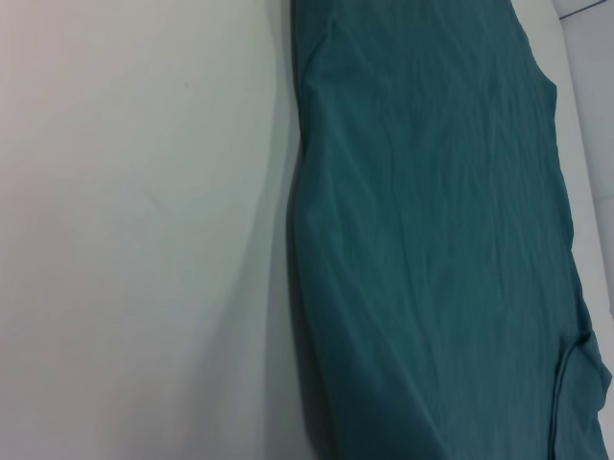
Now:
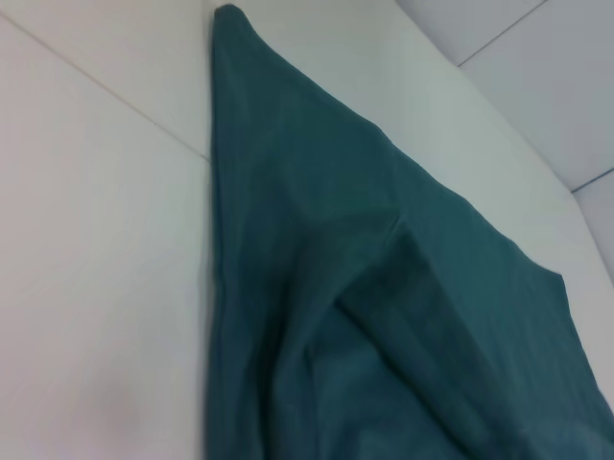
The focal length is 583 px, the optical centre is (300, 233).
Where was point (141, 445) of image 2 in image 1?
[225, 76]
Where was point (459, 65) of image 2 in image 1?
out of view
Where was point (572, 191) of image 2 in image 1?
[560, 17]
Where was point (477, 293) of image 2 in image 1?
[480, 72]
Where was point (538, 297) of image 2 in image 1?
[524, 97]
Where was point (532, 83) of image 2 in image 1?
out of view
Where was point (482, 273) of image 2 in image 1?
[486, 56]
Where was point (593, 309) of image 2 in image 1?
[559, 127]
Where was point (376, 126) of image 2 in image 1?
out of view
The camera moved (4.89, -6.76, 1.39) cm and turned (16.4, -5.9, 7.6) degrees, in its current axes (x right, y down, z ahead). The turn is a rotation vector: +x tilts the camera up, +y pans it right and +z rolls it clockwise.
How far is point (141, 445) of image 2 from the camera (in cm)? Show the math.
In image 1: (225, 76)
Lens distortion: small
With the camera's turn undone = (225, 76) rotated by (-16.4, 5.9, -7.6) degrees = (279, 254)
Disparity in y = 254 - 445 = -191 px
Pixels from centre = 254 - 233 = 21 px
Depth = (focal length * move down - pixels from centre * move ahead) / disparity = (583 * (-6.76) - 21 * 1.39) / (-191) = (-3941.08 - 29.19) / (-191) = -3970.27 / (-191) = 20.8 cm
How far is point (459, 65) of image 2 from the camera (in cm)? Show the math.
In image 1: out of view, so can't triangulate
Estimated depth: about 89.3 cm
